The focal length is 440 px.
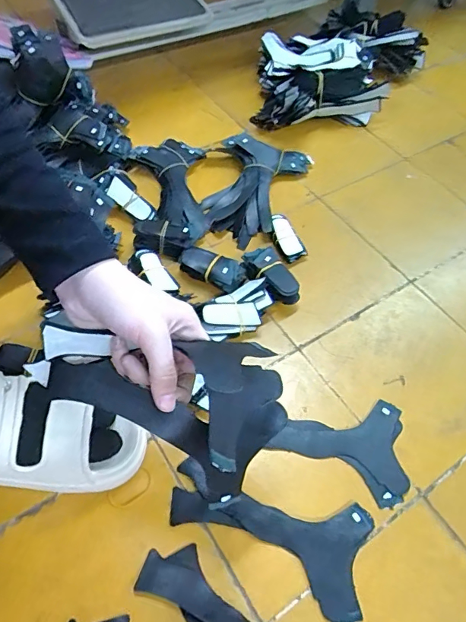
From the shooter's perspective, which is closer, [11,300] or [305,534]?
[305,534]

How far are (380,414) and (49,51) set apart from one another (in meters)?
0.663

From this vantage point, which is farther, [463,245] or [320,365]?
[463,245]

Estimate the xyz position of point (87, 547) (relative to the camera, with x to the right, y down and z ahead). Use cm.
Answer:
(-13.6, 22.0, 41.8)

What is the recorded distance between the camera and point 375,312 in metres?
0.576

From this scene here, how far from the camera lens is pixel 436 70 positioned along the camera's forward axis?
0.832 meters

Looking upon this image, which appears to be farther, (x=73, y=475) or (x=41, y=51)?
(x=41, y=51)

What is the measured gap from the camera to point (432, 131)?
75.6 centimetres

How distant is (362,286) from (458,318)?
0.126 m

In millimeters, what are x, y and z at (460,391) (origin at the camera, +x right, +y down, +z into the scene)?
(262, 92, 514)

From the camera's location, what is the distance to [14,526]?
424 millimetres

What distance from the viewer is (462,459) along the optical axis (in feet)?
1.557

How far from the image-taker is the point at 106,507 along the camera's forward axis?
17.20 inches

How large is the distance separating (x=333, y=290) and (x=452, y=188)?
0.910 feet

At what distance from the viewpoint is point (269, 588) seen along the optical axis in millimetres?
406

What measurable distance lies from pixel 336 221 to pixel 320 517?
0.409m

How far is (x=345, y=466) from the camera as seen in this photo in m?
0.469

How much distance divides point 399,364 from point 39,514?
422mm

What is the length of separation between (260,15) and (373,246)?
0.584 m

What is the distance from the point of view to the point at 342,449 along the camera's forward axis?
0.480 m

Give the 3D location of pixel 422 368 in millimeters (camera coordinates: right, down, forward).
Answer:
(226, 69, 532)

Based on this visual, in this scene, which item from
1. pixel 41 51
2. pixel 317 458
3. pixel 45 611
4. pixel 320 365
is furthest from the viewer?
pixel 41 51

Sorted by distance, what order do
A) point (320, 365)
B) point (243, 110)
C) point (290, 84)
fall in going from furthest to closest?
point (243, 110) → point (290, 84) → point (320, 365)
